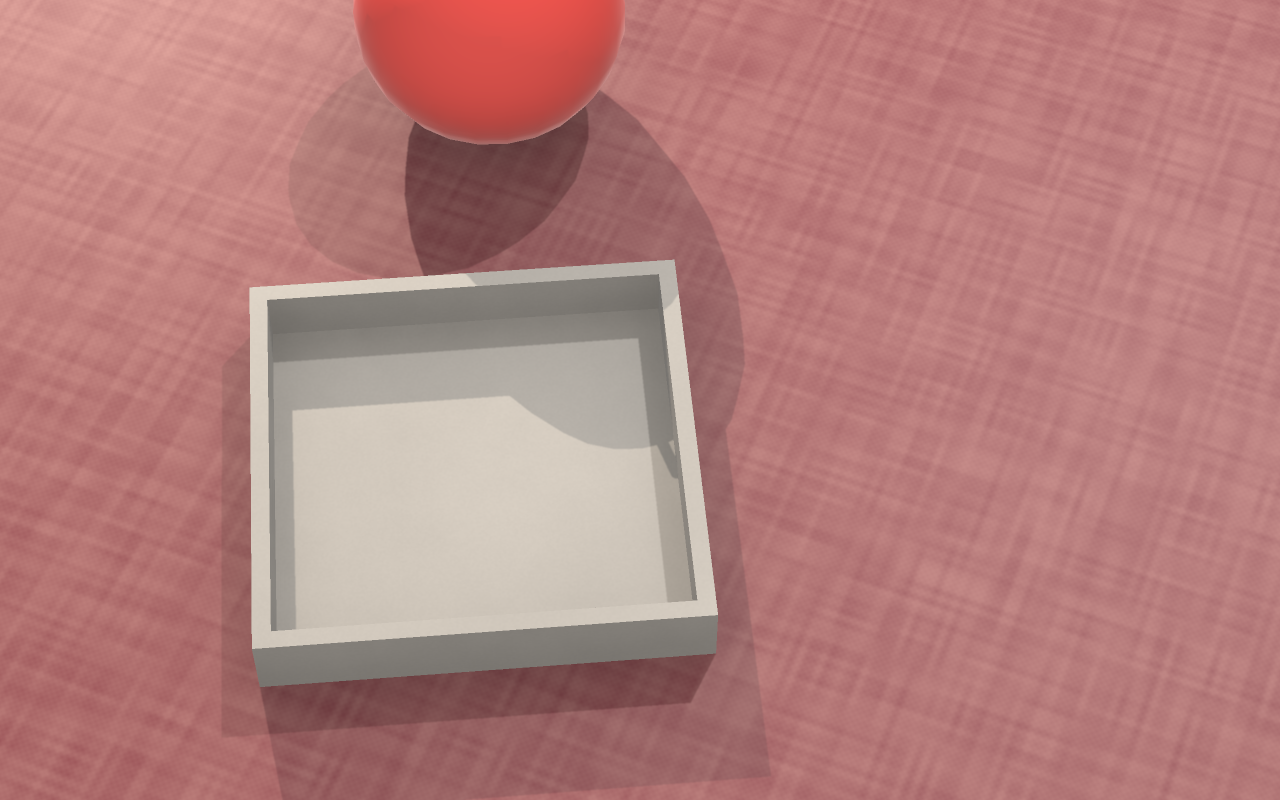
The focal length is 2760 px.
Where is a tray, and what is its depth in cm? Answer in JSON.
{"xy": [474, 475], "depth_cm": 64.5}
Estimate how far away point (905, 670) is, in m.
0.62
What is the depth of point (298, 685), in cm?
61.5
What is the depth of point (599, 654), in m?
0.62
